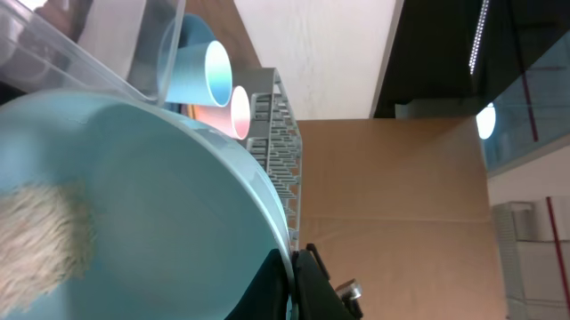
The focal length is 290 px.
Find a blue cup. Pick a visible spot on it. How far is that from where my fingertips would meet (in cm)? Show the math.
Where the fingertips would meet: pixel (284, 262), depth ~ 9.5 cm
Blue cup: pixel (200, 80), depth ~ 31.6 cm
Ahead = object depth - fingertip depth = 31.6 - 9.5 = 22.1 cm
Right of the fingertips ~ -9.3 cm
Down from the fingertips ~ -12.2 cm
Straight-line distance = sqrt(ahead**2 + right**2 + down**2) = sqrt(22.1**2 + (-9.3)**2 + (-12.2)**2) = 26.9 cm
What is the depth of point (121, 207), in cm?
13.5
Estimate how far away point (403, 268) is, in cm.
105.1
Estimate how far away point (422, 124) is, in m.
1.16
